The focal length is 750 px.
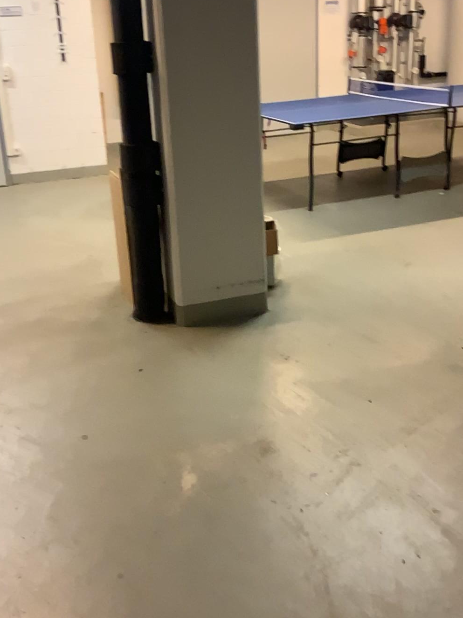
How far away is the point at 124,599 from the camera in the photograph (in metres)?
2.11

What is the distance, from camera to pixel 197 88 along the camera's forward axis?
3527 millimetres

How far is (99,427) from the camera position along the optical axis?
2.98 meters

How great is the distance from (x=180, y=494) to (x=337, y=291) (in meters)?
2.07

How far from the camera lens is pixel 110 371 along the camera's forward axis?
11.3ft

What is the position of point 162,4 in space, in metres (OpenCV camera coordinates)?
(-0.31, -1.38, 3.33)

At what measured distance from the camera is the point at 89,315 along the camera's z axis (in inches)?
161

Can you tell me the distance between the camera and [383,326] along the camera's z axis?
12.5ft

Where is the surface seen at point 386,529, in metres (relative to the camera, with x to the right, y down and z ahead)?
(0.48, 0.68, 2.34)

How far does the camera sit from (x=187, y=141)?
362 cm

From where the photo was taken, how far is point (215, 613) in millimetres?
2048

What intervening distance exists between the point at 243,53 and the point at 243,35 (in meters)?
0.08

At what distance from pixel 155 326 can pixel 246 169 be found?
37.1 inches

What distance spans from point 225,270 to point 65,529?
70.7 inches

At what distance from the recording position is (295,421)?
117 inches

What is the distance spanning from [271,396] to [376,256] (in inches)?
82.1

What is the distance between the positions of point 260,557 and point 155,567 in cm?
31

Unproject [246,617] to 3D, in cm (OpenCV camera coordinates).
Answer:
(4, 82, 203)
